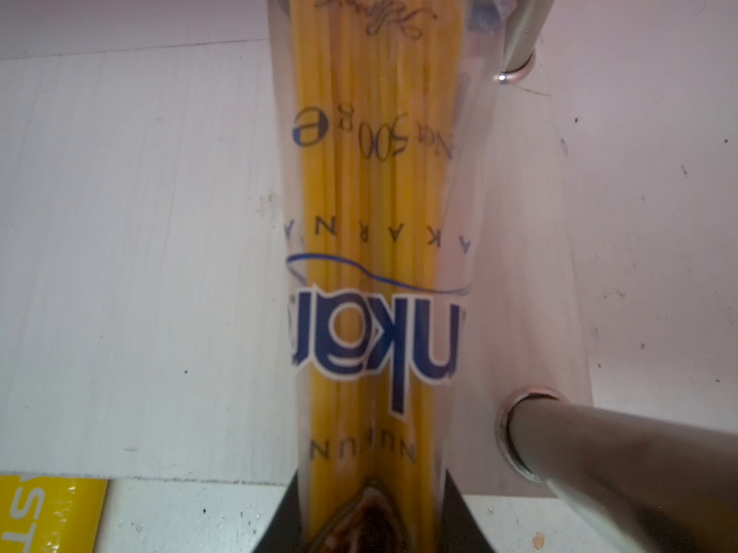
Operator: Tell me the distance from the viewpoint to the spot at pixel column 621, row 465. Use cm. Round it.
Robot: 7 cm
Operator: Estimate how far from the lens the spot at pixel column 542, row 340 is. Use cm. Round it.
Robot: 12 cm
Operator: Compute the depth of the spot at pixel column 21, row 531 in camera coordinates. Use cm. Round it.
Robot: 16 cm
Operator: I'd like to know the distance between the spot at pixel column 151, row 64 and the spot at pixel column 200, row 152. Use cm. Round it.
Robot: 6 cm
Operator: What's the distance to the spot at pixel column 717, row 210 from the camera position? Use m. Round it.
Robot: 0.19 m
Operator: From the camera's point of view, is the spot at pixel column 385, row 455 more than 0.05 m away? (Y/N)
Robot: Y
